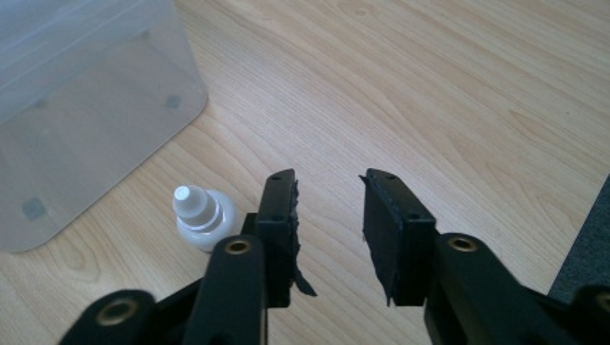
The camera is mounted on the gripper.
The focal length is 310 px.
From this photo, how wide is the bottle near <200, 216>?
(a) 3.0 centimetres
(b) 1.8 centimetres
(a) 3.0 centimetres
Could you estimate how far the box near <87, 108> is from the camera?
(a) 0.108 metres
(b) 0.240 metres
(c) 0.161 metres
(c) 0.161 metres
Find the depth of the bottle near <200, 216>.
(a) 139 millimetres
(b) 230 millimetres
(a) 139 millimetres
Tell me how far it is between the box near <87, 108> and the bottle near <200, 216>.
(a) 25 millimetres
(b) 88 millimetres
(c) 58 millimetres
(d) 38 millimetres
(b) 88 millimetres
